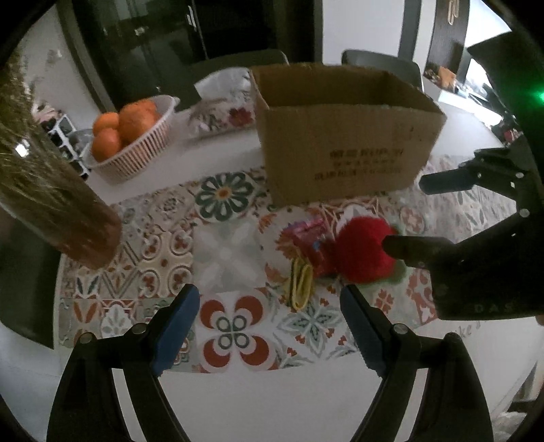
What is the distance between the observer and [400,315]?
0.687 feet

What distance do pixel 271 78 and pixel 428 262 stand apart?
11.66 inches

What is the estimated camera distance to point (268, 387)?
7.41 inches

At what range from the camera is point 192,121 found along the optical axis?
14.17 inches

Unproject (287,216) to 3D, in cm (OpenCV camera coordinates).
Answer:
(2.4, -2.0, 28.9)

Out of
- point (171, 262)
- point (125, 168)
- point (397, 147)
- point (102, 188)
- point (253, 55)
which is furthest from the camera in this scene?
point (253, 55)

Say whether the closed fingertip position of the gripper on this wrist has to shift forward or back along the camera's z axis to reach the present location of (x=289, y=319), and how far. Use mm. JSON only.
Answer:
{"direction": "forward", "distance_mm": 95}

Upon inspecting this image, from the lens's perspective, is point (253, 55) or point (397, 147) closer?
point (397, 147)

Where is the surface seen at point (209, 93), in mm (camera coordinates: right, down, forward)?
(-123, -282, 348)

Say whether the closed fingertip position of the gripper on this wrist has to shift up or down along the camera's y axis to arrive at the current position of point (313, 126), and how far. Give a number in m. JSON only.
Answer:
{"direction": "up", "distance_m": 0.133}

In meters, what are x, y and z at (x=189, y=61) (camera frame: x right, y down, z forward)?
(-0.531, -1.124, 0.962)

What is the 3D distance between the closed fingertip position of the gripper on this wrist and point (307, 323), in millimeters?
123

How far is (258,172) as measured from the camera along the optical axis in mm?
332

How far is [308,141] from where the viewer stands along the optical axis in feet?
0.633

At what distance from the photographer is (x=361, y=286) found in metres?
0.234

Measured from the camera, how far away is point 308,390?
0.183 metres

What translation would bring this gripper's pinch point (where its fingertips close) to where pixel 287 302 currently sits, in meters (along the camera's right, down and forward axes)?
(0.021, 0.048, 0.103)

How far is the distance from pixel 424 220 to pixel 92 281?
0.569 meters

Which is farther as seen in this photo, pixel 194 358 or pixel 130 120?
pixel 130 120

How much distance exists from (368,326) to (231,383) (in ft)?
0.647

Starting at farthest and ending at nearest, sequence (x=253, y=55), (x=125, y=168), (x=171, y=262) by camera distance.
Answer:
(x=253, y=55)
(x=125, y=168)
(x=171, y=262)

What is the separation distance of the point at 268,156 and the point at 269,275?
0.139 meters

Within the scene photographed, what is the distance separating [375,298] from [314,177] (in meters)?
0.167

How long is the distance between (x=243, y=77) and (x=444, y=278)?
442 mm

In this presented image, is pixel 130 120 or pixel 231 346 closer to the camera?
pixel 231 346

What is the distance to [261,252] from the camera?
0.267 metres

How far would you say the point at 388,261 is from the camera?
18.9 centimetres
